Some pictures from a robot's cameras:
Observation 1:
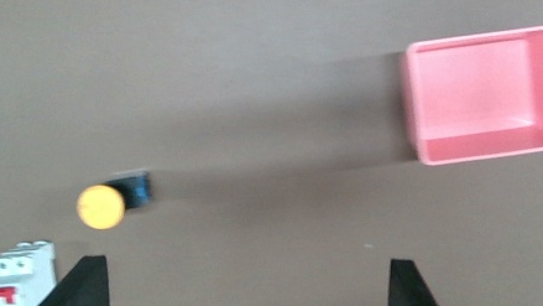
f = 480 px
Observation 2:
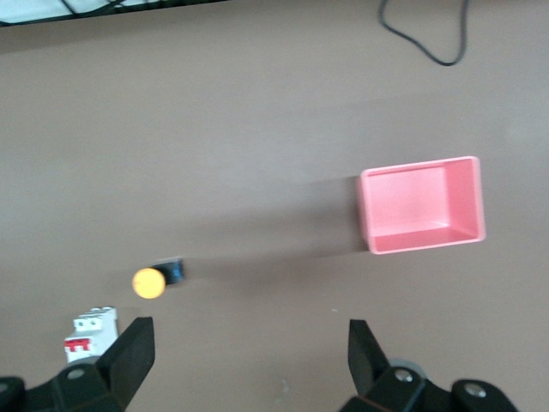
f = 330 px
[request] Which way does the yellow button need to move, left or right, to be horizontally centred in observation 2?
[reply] Right
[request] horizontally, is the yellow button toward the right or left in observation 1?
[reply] Left
